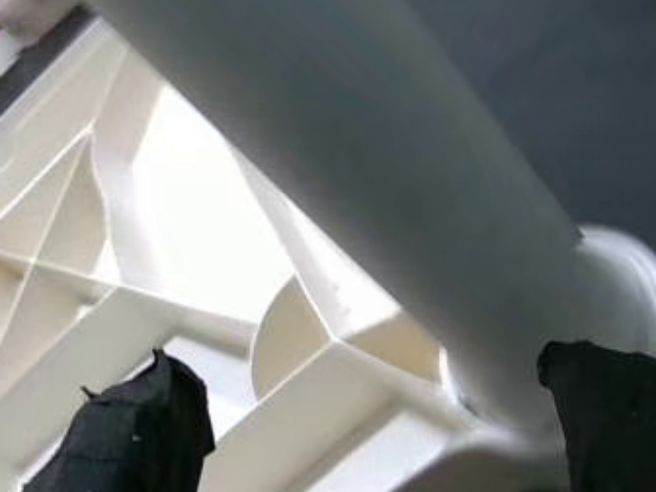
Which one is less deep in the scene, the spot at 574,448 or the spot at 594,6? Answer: The spot at 574,448
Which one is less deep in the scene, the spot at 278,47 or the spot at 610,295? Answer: The spot at 278,47
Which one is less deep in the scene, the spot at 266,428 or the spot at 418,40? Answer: The spot at 418,40
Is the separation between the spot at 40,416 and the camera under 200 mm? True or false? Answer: False
